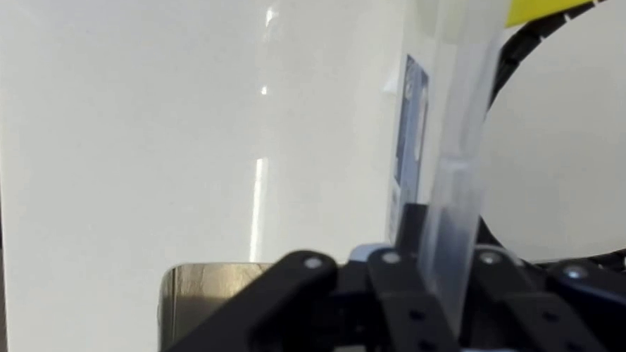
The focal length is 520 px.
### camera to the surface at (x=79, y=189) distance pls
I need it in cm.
About 29.4 cm.

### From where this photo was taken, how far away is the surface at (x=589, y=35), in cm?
Somewhere near 32.6 cm.

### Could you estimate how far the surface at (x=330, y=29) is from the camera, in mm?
It's 299 mm away.

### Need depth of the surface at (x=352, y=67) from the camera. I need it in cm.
I'd estimate 30.6 cm.

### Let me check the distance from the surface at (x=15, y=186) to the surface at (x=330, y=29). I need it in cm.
About 19.6 cm.

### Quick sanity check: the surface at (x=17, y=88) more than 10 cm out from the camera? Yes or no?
yes

